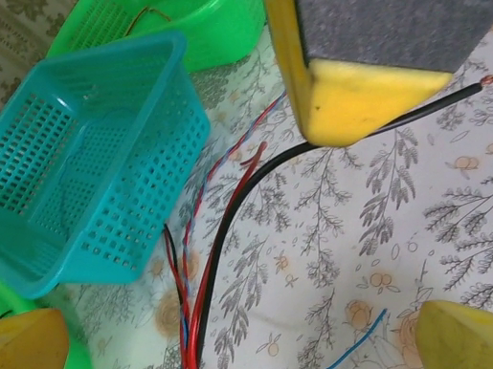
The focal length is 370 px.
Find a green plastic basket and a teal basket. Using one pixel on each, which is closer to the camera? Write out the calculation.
Green plastic basket: at (124, 10), depth ~ 67.3 cm
Teal basket: at (64, 196), depth ~ 52.7 cm
Comparison: 52.7 < 67.3
Answer: teal basket
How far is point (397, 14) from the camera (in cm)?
7.6
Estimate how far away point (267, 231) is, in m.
0.32
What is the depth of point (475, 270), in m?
0.22
